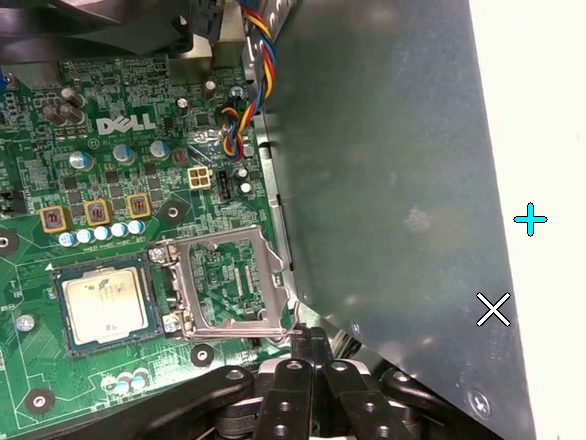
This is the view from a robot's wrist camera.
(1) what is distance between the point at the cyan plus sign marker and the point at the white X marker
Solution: 19 mm
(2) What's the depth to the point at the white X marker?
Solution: 70 mm
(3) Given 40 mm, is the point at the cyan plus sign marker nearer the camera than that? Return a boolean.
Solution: false
